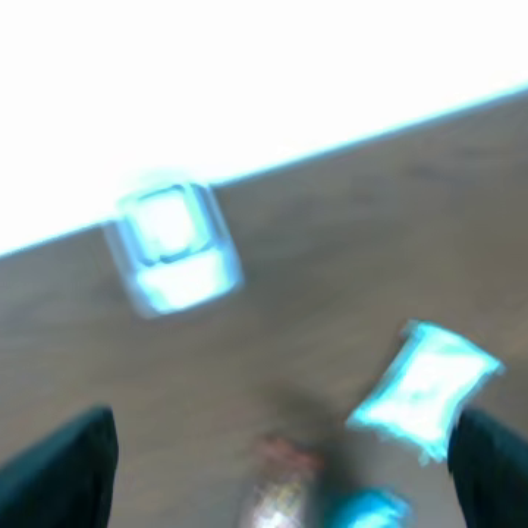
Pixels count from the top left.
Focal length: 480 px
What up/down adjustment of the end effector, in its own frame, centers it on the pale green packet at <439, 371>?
0.245 meters down

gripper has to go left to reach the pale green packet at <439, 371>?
no

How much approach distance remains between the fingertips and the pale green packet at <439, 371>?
0.324 meters

